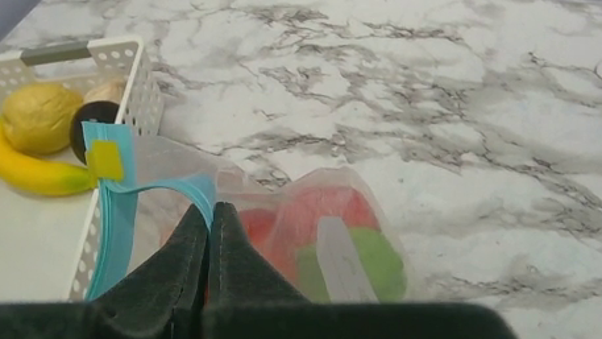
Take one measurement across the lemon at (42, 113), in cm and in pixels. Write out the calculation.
True size ≈ 7.0 cm
Edges: (42, 83), (42, 153)
Size in the image = 153 - 83 = 70 px
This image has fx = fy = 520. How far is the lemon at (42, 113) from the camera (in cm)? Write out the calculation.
Distance from the camera = focal length × true size / size in the image = 520 × 7.0 / 70 = 52.0 cm
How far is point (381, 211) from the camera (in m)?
0.41
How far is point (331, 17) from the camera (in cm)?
57.3
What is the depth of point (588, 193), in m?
0.38
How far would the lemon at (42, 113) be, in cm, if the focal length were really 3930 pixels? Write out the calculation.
Distance from the camera = focal length × true size / size in the image = 3930 × 7.0 / 70 = 393.0 cm
